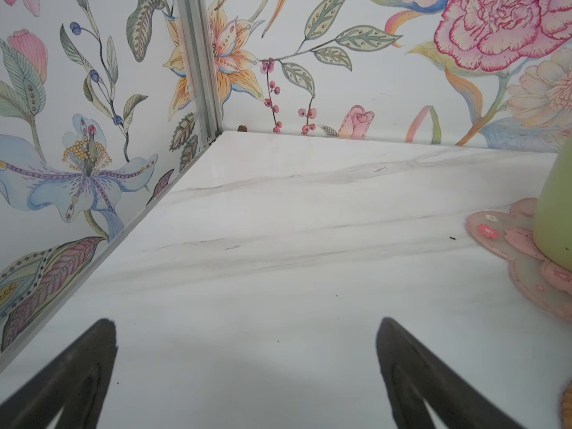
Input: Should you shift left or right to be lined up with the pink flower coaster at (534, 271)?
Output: Right.
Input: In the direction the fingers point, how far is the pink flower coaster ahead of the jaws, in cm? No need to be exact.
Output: About 10 centimeters.
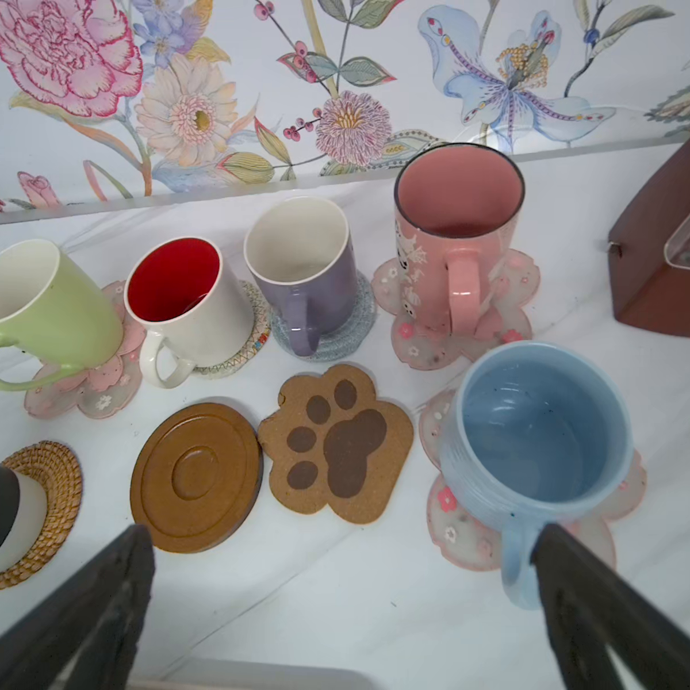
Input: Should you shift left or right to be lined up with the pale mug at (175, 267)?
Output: Left.
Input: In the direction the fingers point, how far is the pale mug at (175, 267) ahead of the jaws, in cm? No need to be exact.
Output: About 27 centimeters.
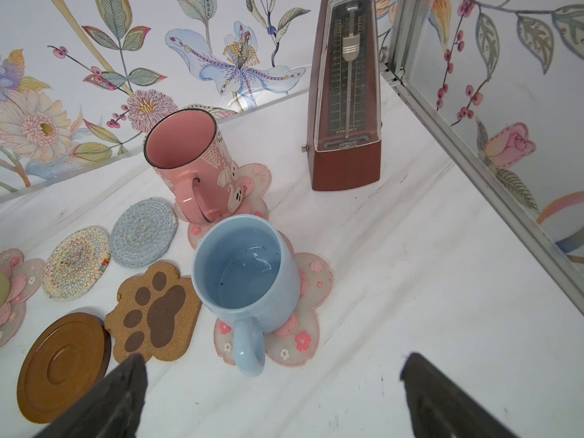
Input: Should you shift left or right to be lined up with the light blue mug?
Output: Left.
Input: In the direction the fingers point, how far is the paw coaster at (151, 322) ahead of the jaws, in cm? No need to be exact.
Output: About 17 centimeters.
